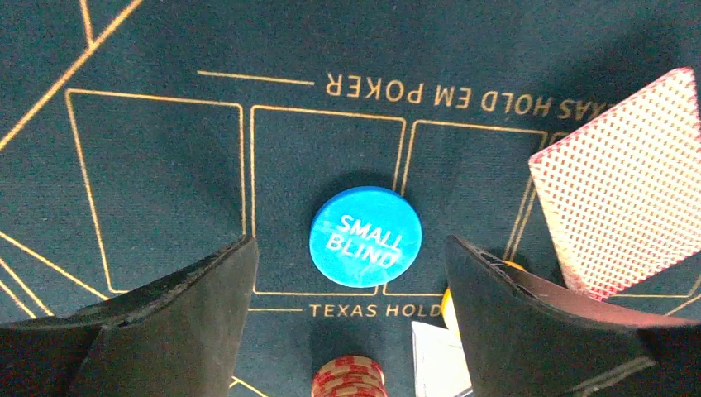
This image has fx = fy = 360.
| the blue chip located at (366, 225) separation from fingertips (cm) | 1.1 |
